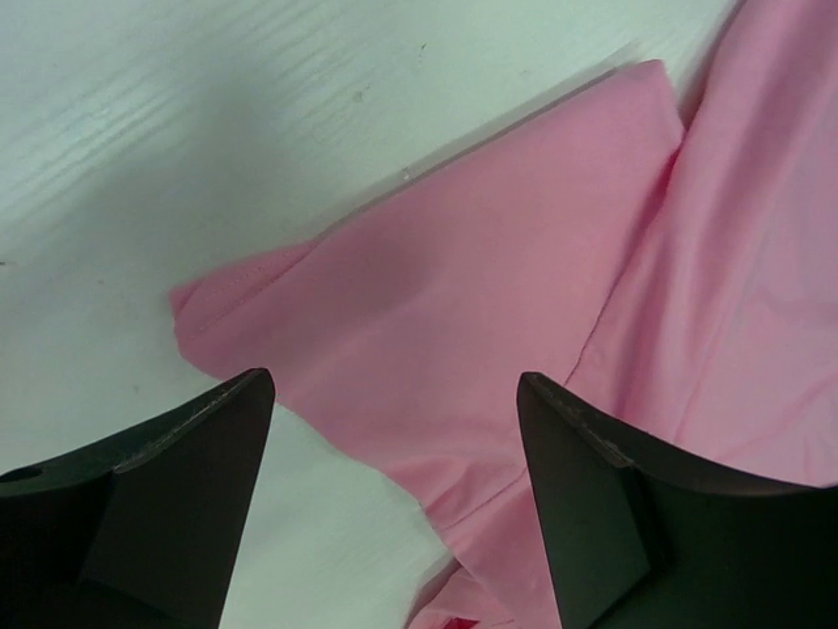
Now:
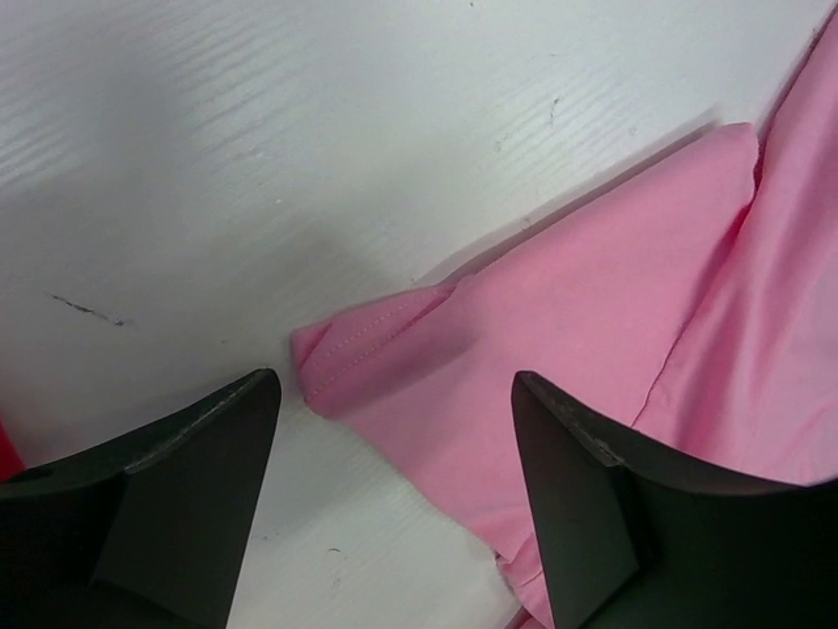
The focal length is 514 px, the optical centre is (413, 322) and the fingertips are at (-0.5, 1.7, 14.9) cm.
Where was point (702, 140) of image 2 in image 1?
[607, 81]
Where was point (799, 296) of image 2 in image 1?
[736, 249]
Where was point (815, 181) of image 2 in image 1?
[760, 120]
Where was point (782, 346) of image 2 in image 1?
[721, 303]
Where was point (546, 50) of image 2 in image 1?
out of view
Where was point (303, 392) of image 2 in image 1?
[176, 341]
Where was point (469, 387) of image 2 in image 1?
[364, 338]
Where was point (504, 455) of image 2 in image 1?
[414, 407]
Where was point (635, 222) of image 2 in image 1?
[536, 169]
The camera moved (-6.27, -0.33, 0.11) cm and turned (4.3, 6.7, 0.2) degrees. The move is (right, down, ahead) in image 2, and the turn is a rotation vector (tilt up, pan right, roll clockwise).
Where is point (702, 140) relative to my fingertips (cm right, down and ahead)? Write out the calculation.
Same point in image 1: (607, 81)
Lens distortion: small
With the camera's turn undone = (607, 81) rotated by (-4.3, -6.7, -0.2) degrees = (535, 133)
Disparity in x = 535 − 702 = -167 px
Pixels from centre = 535 − 413 = 122 px
Depth = (focal length × move right − pixels from centre × move ahead) ÷ disparity = (514 × (-6.27) − 122 × 0.11) ÷ (-167) = (-3222.78 − 13.42) ÷ (-167) = -3236.2 ÷ (-167) = 19.4 cm
Right of the camera ≈ 11.1 cm
Down from the camera ≈ -6.9 cm
Offset = (right, down, depth) − fingertips = (11.1, -6.9, 19.4) − (-0.5, 1.7, 14.9) = (11.6, -8.6, 4.5) cm
Is that point where the fingertips would close? no
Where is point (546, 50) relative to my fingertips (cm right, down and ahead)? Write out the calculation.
Same point in image 1: out of view, so can't triangulate
Estimated depth ≈ 15.7 cm
Right of the camera = (x − centre x) × depth ÷ focal length = (546 − 413) × 15.7 ÷ 514 = 4.1 cm
Down from the camera = (y − centre y) × depth ÷ focal length = (50 − 322) × 15.7 ÷ 514 = -8.3 cm
Offset = (right, down, depth) − fingertips = (4.1, -8.3, 15.7) − (-0.5, 1.7, 14.9) = (4.6, -10.0, 0.8) cm
Is that point where the fingertips would close? no
